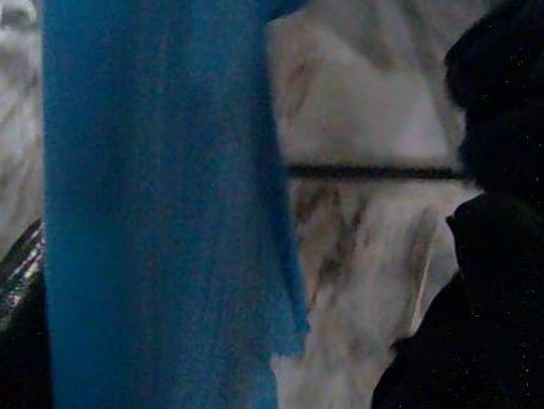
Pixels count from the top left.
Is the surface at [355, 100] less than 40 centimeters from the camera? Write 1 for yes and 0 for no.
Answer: 0
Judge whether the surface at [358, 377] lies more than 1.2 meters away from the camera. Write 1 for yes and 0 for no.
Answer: 0
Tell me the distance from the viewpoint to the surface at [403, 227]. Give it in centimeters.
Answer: 86.7
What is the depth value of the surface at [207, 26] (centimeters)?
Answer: 7.7
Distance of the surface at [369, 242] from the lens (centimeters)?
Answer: 84.6
